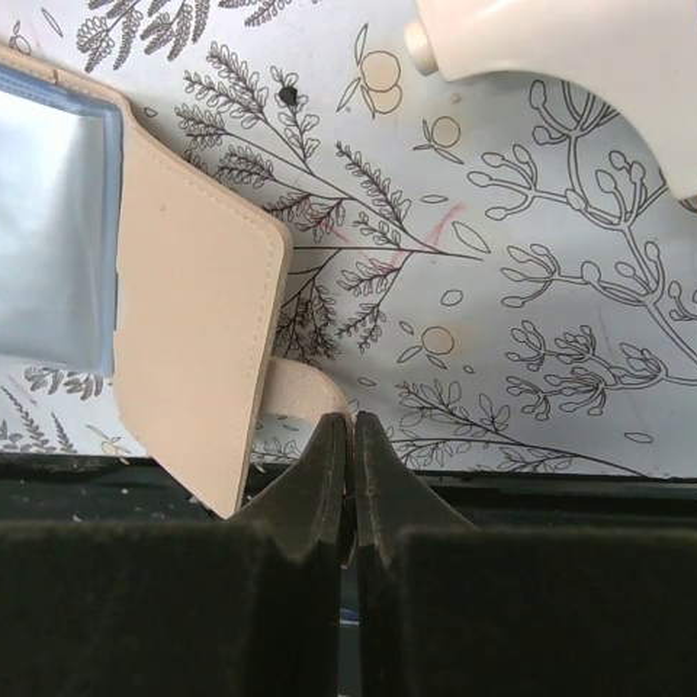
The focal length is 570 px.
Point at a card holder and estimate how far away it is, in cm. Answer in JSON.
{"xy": [13, 153], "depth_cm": 16.1}
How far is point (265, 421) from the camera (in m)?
0.199
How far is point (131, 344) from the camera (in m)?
0.179
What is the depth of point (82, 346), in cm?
19.2
